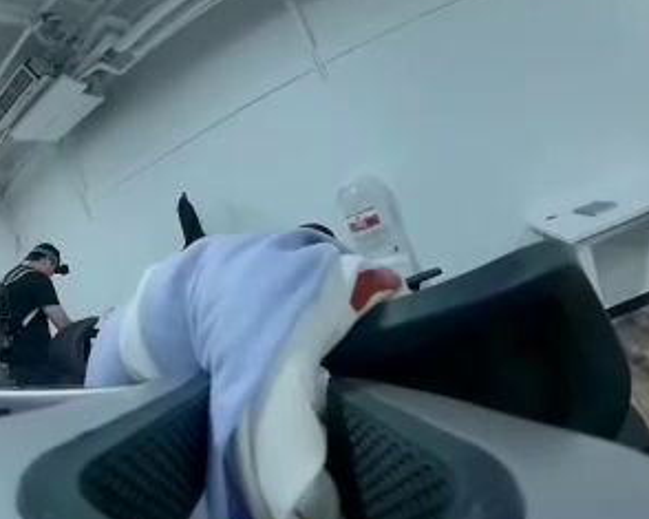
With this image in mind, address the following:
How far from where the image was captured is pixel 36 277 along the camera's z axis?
1.459 metres

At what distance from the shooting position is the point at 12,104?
1.666m

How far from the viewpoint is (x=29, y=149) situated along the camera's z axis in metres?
2.694

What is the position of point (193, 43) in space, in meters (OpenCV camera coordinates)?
(-0.962, -1.610, 2.038)

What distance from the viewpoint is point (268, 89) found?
6.474 ft

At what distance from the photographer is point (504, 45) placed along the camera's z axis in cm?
156.6

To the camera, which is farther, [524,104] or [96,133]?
[96,133]

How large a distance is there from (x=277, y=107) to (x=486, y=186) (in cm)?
136.6

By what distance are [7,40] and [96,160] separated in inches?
50.90

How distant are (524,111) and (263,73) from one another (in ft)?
5.306

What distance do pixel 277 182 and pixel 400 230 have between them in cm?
83.8

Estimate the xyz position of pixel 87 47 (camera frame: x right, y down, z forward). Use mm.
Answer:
(-1639, -1446, 1670)

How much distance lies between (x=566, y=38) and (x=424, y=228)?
1.390 meters

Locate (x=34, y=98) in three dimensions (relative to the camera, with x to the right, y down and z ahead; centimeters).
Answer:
(-220.5, -117.3, 177.9)

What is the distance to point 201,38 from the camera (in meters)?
2.012

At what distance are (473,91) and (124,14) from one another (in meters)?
2.540

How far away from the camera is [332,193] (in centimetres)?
201.3

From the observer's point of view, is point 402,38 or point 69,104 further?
point 69,104

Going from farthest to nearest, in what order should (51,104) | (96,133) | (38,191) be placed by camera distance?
1. (38,191)
2. (96,133)
3. (51,104)

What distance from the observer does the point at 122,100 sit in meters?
2.313

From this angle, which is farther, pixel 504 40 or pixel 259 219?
pixel 259 219

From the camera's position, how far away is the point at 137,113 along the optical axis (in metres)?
2.290

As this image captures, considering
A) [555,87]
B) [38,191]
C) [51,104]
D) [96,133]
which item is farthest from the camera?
[38,191]
